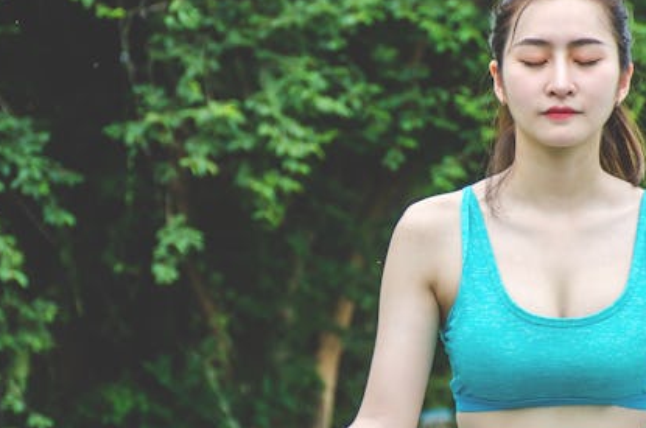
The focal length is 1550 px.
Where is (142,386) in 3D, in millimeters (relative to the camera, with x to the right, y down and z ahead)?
(-1380, 1320, 11817)

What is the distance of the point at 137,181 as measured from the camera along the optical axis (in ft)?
35.8

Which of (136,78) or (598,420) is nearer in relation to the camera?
(598,420)

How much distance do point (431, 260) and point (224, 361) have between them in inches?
323

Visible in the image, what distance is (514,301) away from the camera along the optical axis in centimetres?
332

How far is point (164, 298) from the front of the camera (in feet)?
38.5

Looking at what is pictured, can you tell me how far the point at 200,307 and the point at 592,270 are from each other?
832cm

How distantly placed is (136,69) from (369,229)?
7.79ft

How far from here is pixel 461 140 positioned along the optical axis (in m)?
10.8

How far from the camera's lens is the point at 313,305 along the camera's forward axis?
12071mm

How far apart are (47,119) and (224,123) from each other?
1.85 m

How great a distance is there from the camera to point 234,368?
38.8 feet

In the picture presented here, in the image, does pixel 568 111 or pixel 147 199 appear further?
pixel 147 199

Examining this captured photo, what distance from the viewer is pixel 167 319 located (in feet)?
38.6

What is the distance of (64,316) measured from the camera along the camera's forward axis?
11.1 m

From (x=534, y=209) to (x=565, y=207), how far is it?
7cm

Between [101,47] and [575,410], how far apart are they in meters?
8.19

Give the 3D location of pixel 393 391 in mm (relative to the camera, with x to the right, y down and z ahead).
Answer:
(150, 379, 3292)

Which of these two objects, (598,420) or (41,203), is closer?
(598,420)

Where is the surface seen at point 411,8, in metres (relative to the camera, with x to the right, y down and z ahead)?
(0.58, -1.34, 10.15)

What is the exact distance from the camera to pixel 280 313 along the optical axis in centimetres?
1189
